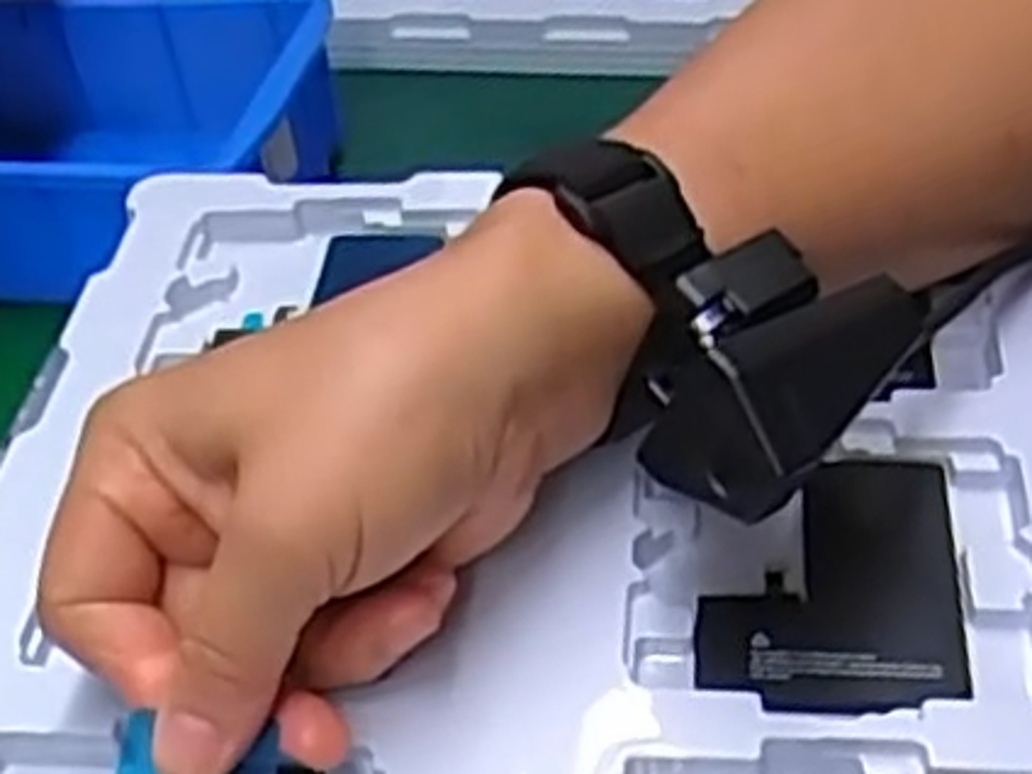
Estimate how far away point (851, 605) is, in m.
0.345
